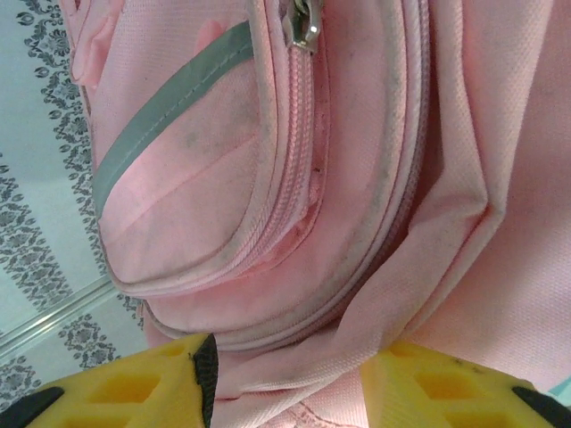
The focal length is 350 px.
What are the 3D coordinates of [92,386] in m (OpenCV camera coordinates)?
(-0.036, 0.032, 0.065)

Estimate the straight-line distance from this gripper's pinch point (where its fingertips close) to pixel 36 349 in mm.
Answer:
836

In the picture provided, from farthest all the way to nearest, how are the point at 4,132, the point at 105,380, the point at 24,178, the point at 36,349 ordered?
1. the point at 36,349
2. the point at 24,178
3. the point at 4,132
4. the point at 105,380

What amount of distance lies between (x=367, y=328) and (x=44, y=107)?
487 millimetres

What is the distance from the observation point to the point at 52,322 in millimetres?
737

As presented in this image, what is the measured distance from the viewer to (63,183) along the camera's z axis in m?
0.53

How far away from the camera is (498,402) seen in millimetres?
59

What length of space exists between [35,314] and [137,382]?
2.695 ft

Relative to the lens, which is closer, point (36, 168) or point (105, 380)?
point (105, 380)

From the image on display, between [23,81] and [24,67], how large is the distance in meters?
0.02

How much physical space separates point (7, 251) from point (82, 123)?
0.819 feet

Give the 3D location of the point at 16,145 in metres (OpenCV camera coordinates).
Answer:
(-0.334, -0.089, 0.430)

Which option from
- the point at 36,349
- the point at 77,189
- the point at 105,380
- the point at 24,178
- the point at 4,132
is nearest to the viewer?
the point at 105,380

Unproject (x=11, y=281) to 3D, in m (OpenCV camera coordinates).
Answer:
(-0.470, 0.109, 0.595)

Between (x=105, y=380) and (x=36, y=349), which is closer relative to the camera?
(x=105, y=380)

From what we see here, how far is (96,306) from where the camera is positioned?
79.1 cm

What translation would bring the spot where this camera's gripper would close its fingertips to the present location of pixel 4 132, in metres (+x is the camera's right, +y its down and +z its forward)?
(-0.332, -0.136, 0.315)

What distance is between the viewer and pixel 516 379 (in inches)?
2.60

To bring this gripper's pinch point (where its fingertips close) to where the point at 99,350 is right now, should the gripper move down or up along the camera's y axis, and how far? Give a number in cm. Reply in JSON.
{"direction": "down", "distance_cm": 25.0}

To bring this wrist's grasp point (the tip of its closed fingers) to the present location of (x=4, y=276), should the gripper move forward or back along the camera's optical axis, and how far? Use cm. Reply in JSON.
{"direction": "forward", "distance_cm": 48.2}

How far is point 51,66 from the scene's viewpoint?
0.39 m

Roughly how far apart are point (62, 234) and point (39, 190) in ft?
0.41

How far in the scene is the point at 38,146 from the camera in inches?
17.83

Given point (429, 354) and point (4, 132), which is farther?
point (4, 132)

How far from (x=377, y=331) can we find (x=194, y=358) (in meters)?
0.04

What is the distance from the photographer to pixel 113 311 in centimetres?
79.5

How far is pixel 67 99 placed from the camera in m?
0.43
